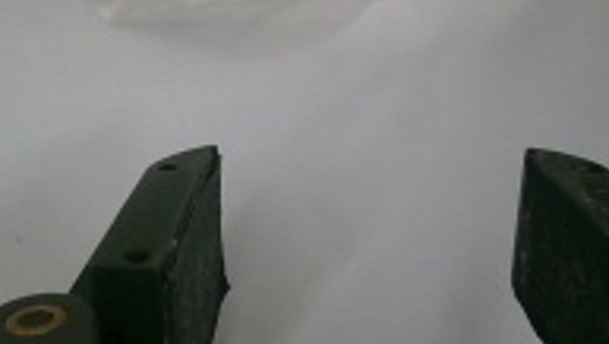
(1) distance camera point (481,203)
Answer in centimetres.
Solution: Maybe 16.0 centimetres.
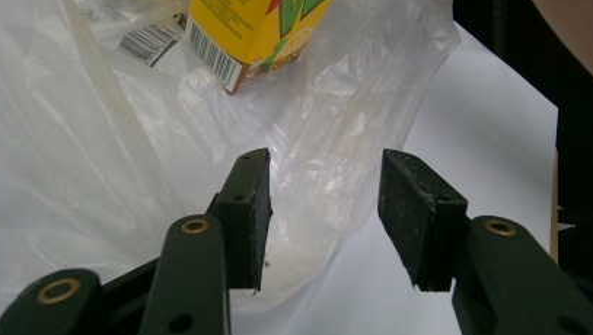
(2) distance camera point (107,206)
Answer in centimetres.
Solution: Maybe 12.4 centimetres.
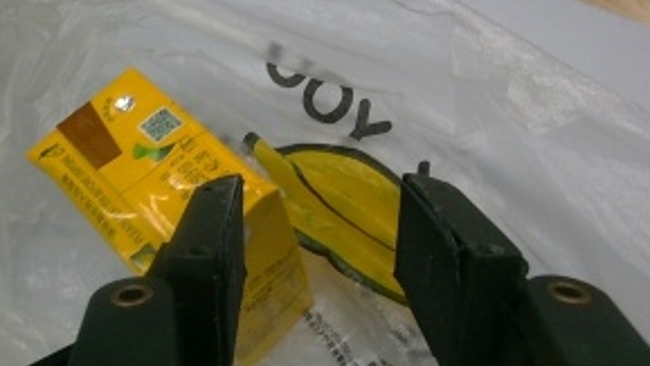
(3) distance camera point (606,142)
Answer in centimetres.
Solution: Maybe 24.4 centimetres.
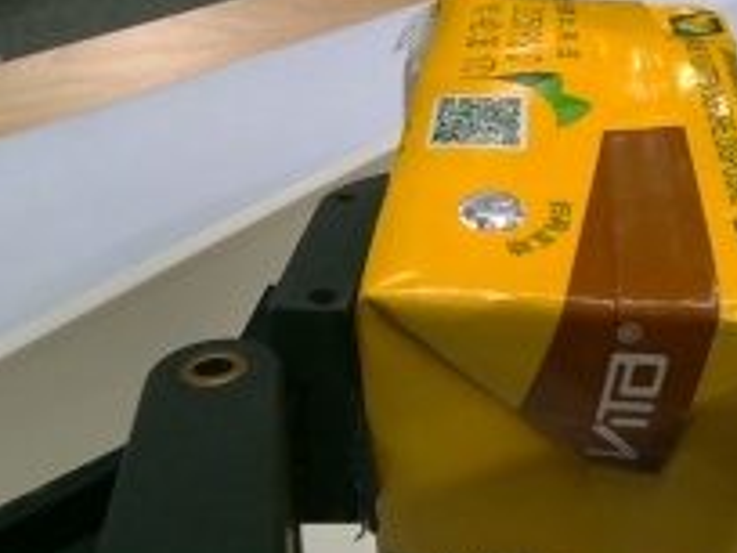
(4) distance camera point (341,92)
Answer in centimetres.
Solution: Maybe 33.4 centimetres.
